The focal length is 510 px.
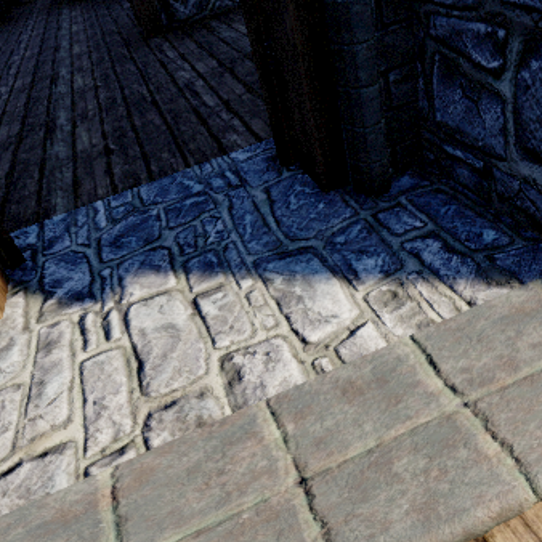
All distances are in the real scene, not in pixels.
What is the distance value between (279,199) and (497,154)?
3.61 ft

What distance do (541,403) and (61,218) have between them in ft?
8.95

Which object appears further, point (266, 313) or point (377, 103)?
point (377, 103)

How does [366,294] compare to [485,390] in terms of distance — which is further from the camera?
[366,294]

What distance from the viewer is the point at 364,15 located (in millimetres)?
2009

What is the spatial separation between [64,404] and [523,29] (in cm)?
206

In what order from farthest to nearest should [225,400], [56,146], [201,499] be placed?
1. [56,146]
2. [225,400]
3. [201,499]

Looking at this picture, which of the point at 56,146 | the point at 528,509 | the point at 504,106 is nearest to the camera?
the point at 528,509

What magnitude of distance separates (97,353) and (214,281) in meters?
0.57

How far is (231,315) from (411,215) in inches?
37.0

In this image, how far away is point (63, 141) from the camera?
14.1ft

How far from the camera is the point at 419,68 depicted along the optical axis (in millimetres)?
2326

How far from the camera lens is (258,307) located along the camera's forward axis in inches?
82.0

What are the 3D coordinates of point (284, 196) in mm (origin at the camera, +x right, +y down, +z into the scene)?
(74, -401, 2722)

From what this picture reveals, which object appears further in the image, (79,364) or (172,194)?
(172,194)

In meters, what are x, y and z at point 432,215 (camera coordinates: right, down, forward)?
(0.72, -0.25, 2.29)

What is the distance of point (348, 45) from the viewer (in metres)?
2.08

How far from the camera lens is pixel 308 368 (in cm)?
178

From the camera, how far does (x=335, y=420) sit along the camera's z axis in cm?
158

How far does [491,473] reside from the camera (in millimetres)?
1346

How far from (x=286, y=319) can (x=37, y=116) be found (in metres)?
4.26

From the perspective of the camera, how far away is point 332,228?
239cm

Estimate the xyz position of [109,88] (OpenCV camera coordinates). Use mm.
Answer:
(-1655, -1881, 5261)
